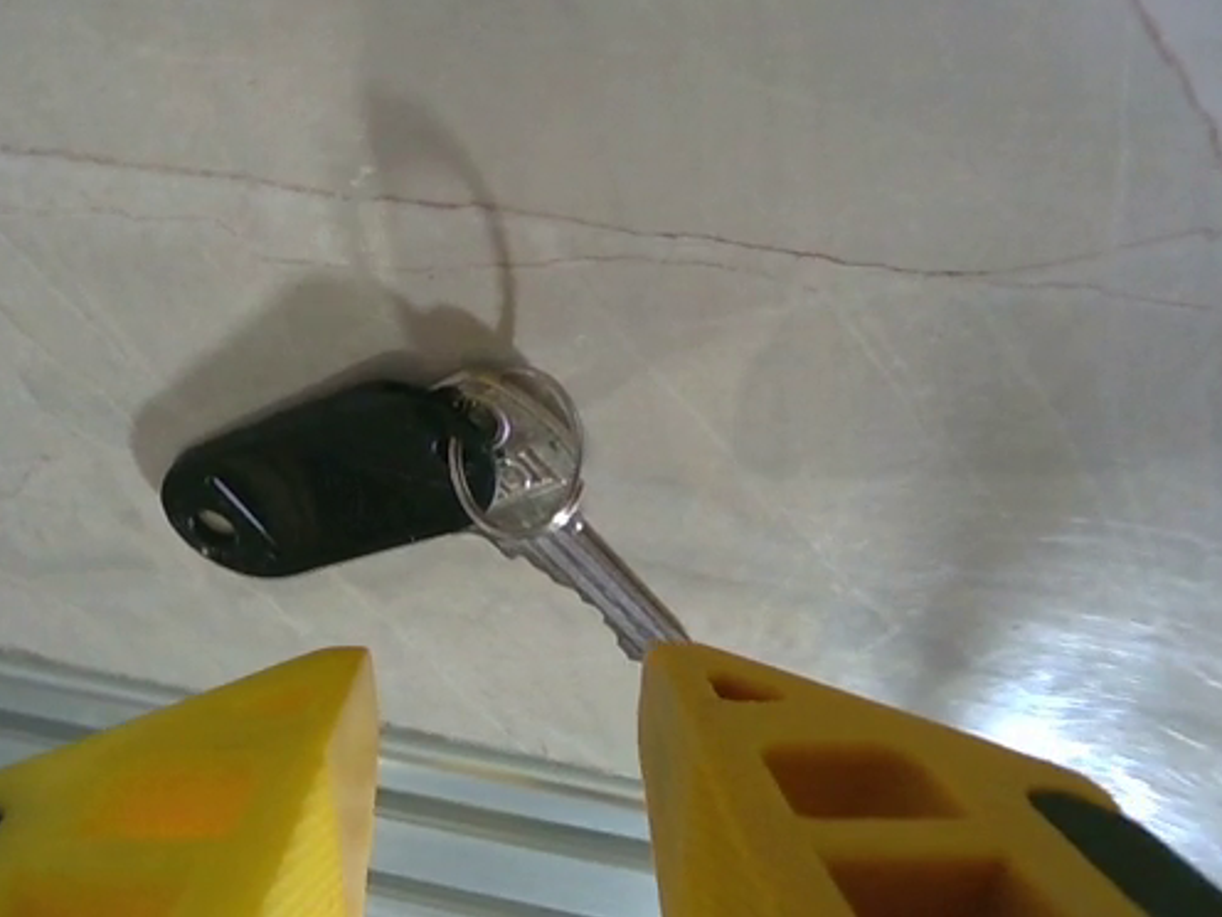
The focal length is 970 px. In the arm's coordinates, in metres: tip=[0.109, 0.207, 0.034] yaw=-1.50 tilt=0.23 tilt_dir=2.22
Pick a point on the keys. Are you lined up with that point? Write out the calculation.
Keys: pixel (358, 499)
Going straight down, the gripper lands at: (542, 521)
Offset right in the image ≈ -0.021 m
Offset up in the image ≈ 0.001 m
Image right, in the arm's axes = (cos(yaw), sin(yaw)) = (cos(-1.50), sin(-1.50)) = (0.071, -0.997)
Image up, in the arm's axes = (-sin(yaw), cos(yaw)) = (0.997, 0.071)
Move = offset right * image right + offset up * image up = -0.021 * (0.071, -0.997) + 0.001 * (0.997, 0.071) = (0.000, 0.021) m
Goal = tip + move = (0.109, 0.207) + (0.000, 0.021) = (0.109, 0.228) m
Length of the move = sqrt(0.000^2 + 0.021^2) = 0.021 m
Lined up (within 0.02 m)? 0.021 >= 0.02, so no
